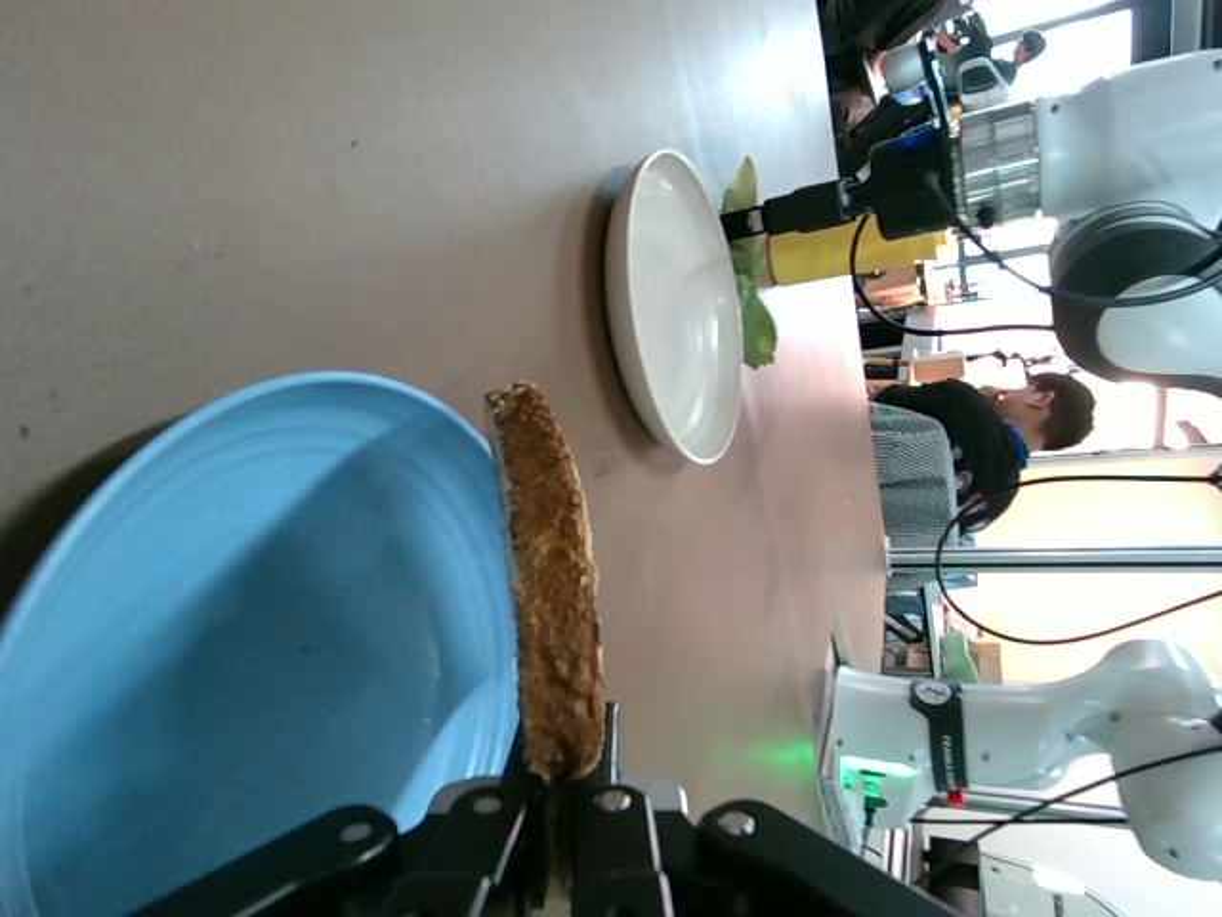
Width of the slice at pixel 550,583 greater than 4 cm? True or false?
false
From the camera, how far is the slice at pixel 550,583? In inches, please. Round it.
5 in
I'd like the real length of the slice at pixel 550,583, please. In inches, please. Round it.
3 in
